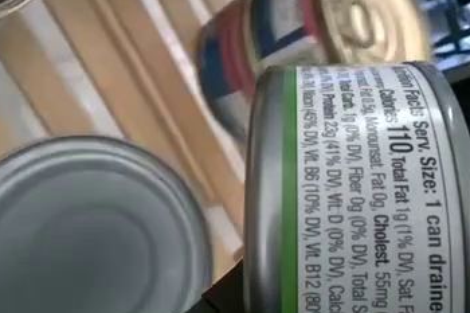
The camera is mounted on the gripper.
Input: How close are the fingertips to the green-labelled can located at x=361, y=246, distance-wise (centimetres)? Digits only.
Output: 5.4
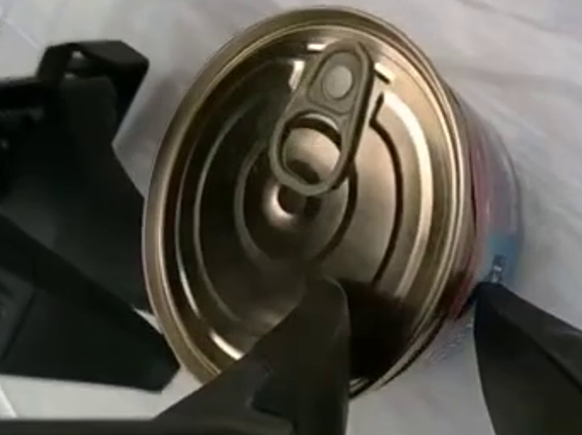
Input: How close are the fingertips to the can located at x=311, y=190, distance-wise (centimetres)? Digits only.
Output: 3.1
